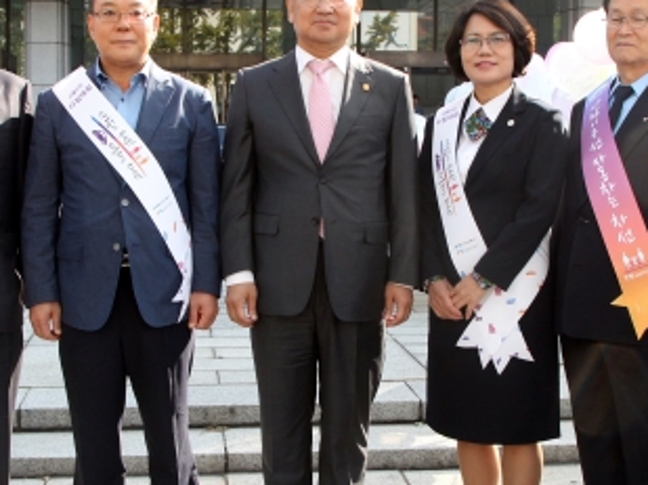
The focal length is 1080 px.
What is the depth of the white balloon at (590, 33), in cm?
613.3
